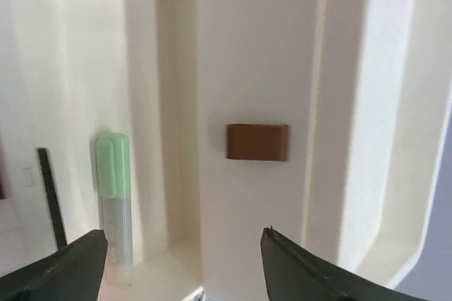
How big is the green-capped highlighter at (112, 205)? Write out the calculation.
Physical size ≈ 11.7 cm
Edge pixels: (111, 132), (115, 281)
Apparent size = √((115 - 111)² + (281 - 132)²) = 149 px
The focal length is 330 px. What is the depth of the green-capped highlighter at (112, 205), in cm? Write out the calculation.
Distance from the camera = focal length × physical size / apparent size = 330 × 11.7 / 149 = 25.9 cm
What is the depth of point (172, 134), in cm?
29.7
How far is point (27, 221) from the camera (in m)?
0.15
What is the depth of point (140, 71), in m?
0.26
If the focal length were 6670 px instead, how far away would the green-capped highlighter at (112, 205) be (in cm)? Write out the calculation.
Distance from the camera = focal length × physical size / apparent size = 6670 × 11.7 / 149 = 523.8 cm
